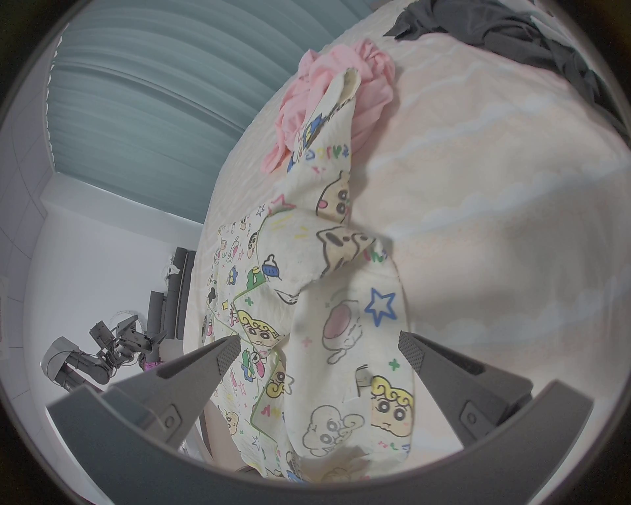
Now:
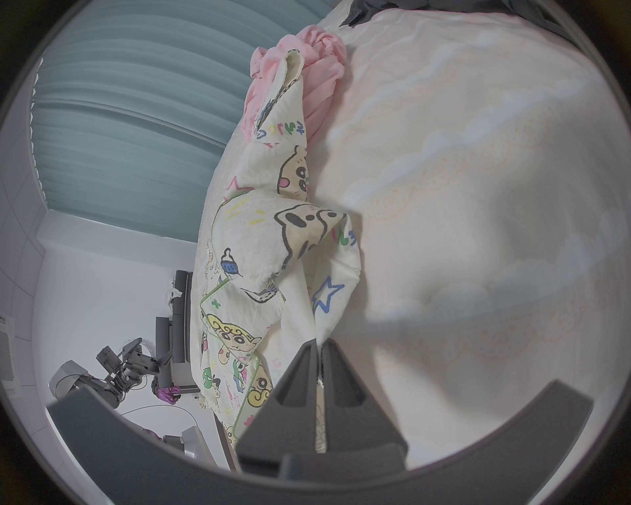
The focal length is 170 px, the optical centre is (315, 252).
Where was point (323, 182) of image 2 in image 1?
[361, 208]
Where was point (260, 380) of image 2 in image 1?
[279, 373]
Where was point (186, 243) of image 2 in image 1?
[190, 222]
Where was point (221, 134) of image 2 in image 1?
[238, 117]
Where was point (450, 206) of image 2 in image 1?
[472, 264]
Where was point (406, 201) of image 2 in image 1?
[440, 250]
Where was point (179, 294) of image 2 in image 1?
[177, 271]
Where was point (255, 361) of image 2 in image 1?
[274, 356]
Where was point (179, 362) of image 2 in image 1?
[169, 339]
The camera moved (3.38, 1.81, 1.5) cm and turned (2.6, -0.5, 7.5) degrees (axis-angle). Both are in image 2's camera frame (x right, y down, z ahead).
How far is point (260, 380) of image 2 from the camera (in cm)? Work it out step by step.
In image 1: (279, 373)
Lens distortion: too large to triangulate
Estimated depth ≈ 13.5 cm
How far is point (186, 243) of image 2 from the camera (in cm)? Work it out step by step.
In image 1: (190, 222)
Lens distortion: too large to triangulate
Estimated depth ≈ 213.8 cm
